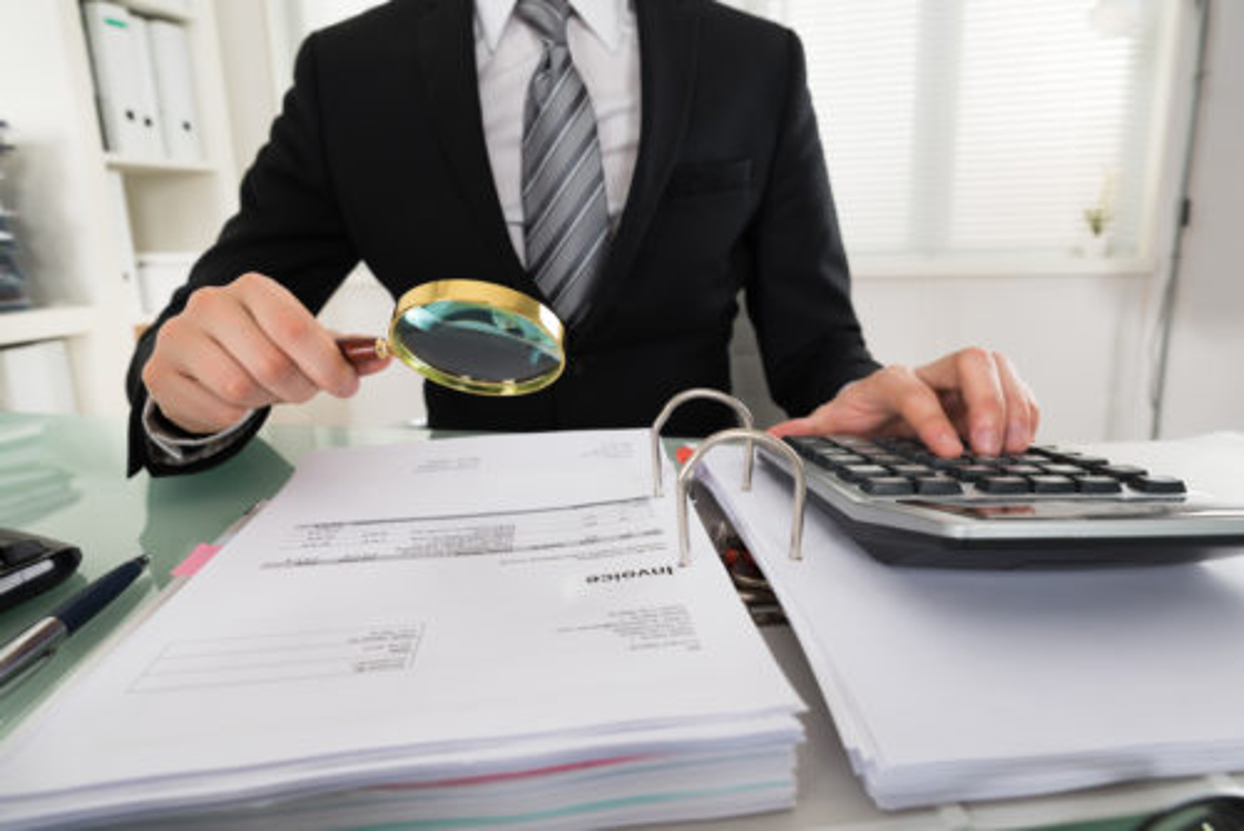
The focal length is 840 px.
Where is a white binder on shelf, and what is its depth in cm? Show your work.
Position in the image: (148, 90)
Opposite edges: (138, 16), (155, 157)
Size in the image = √((155 - 138)² + (157 - 16)²) = 142 px
True size ≈ 27.0 cm
Depth = focal length × true size / size in the image = 840 × 27.0 / 142 = 159.7 cm
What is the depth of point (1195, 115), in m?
1.64
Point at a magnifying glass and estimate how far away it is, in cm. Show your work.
Position in the image: (471, 339)
Opposite edges: (339, 339), (563, 347)
Size in the image = √((563 - 339)² + (347 - 339)²) = 224 px
True size ≈ 12.4 cm
Depth = focal length × true size / size in the image = 840 × 12.4 / 224 = 46.5 cm
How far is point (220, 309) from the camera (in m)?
0.51
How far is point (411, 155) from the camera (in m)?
0.94
